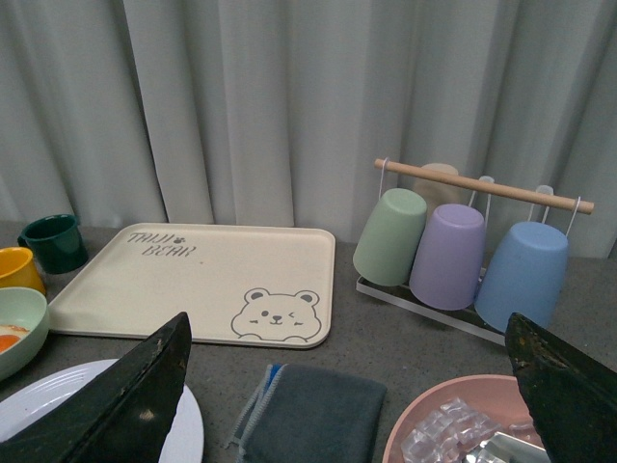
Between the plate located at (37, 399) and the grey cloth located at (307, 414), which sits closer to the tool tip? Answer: grey cloth
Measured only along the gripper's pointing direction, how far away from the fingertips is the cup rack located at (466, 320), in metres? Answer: 0.288
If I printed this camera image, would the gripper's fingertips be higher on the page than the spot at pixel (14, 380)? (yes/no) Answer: yes
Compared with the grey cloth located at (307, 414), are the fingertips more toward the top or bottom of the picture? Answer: top
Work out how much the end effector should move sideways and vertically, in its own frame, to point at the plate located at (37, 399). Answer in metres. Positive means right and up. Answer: -0.286, -0.270
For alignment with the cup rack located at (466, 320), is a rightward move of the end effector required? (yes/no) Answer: yes
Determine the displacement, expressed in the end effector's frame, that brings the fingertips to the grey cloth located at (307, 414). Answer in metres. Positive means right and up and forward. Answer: -0.010, -0.263, 0.157
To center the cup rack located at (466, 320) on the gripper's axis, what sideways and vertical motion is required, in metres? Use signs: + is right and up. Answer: 0.189, -0.263
